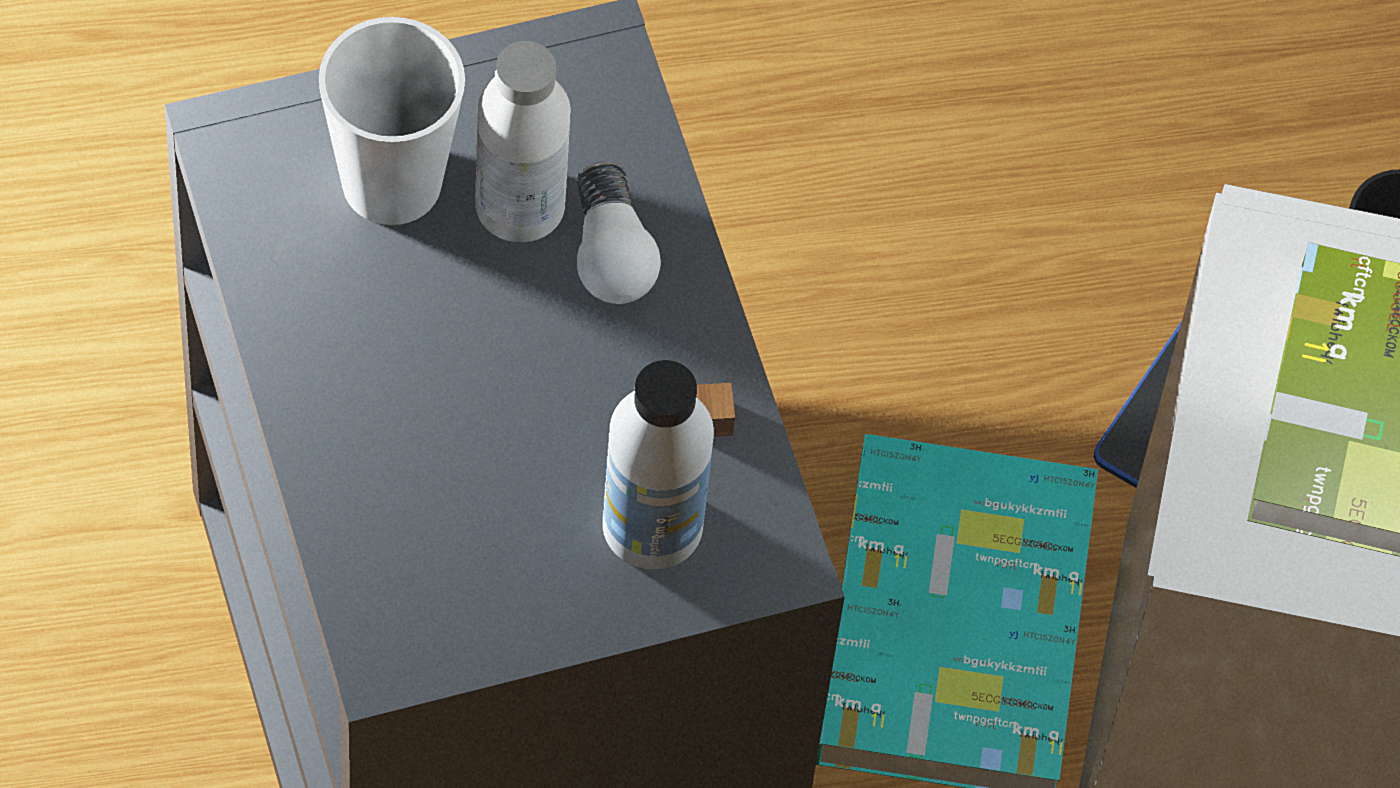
**Question:** Which is farther out, the bottle at column 658, row 469 or the book at column 958, row 616?
**Answer:** The book.

**Question:** Can you tell me which is farther away, pixel column 1029, row 492 or pixel column 611, row 293?
**Answer:** Pixel column 1029, row 492.

**Question:** What is the distance between the book at column 958, row 616 and the cup at column 391, row 115, measured point to point?
**Answer:** Approximately 0.56 m.

